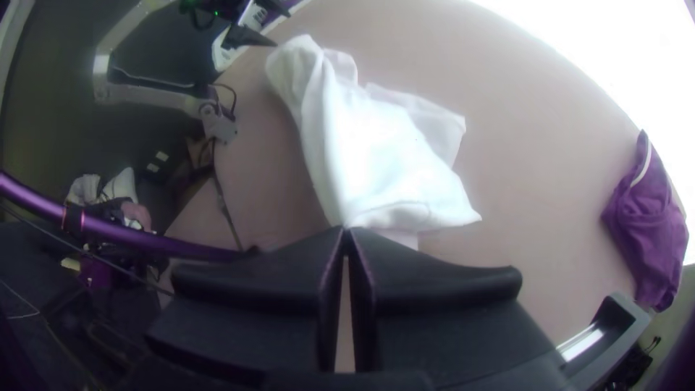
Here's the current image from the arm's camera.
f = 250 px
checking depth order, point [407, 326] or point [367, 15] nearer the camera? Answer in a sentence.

The nearer to the camera, of point [407, 326] and point [367, 15], is point [407, 326].

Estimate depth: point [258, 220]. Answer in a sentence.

Measured from the camera, point [258, 220] is 44.8 cm away.

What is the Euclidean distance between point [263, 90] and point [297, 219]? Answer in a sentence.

Between point [263, 90] and point [297, 219], the distance is 35.4 cm.

